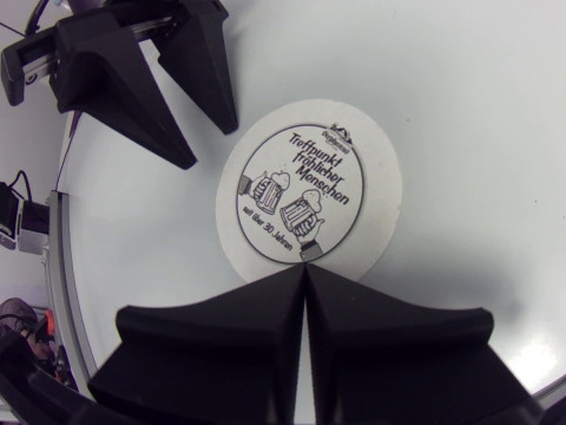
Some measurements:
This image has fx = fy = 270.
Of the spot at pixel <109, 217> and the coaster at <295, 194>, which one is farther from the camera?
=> I think the spot at pixel <109, 217>.
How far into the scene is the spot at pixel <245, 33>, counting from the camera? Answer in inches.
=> Maybe 7 inches.
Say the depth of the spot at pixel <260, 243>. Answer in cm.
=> The spot at pixel <260, 243> sits about 13 centimetres away.
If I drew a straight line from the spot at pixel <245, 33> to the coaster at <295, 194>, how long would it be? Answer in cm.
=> approx 15 centimetres
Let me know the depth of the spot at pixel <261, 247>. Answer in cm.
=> The depth is 13 centimetres.
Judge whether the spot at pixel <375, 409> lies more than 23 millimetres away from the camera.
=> Yes
